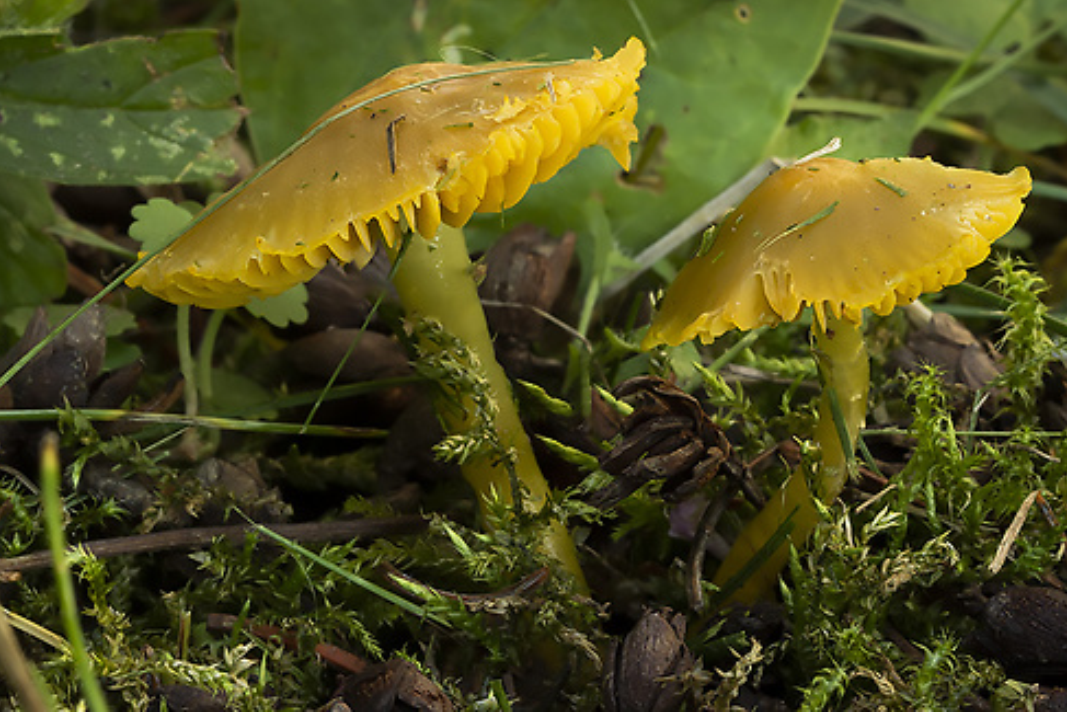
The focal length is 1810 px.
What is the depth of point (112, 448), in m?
0.14
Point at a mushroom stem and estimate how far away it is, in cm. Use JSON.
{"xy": [463, 318], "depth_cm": 13.7}
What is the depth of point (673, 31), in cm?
16.7
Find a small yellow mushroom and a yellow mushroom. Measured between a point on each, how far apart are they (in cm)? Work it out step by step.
Small yellow mushroom: pixel (840, 279), depth ≈ 12.0 cm
Yellow mushroom: pixel (417, 202), depth ≈ 12.0 cm
Difference in the image plane ≈ 2.8 cm
Depth difference = 12.0 - 12.0 = 0.0 cm
Straight-line distance = √(difference in the image plane² + depth difference²) = √(2.8² + 0.0²) = 2.8 cm
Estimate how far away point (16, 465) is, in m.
0.14
